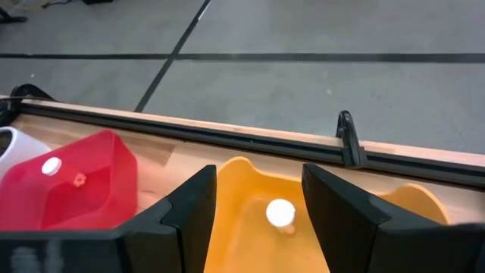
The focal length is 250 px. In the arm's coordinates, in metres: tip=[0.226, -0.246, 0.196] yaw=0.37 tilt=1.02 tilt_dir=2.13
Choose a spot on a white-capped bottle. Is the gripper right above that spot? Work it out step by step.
White-capped bottle: at (280, 214)
Going straight down, the gripper lands at: (304, 259)
Gap right in the image ≈ -0.012 m
Gap up in the image ≈ 0.029 m
Image right, in the arm's axes = (cos(yaw), sin(yaw)) = (cos(0.37), sin(0.37)) = (0.932, 0.362)
Image up, in the arm's axes = (-sin(yaw), cos(yaw)) = (-0.362, 0.932)
Move = gap right × image right + gap up × image up = -0.012 × (0.932, 0.362) + 0.029 × (-0.362, 0.932) = (-0.022, 0.023) m
Goal = tip + move = (0.226, -0.246) + (-0.022, 0.023) = (0.204, -0.223) m
Distance to move = √((-0.022)² + 0.023²) = 0.032 m
Lined up (within 0.02 m)? 0.032 ≥ 0.02, so no
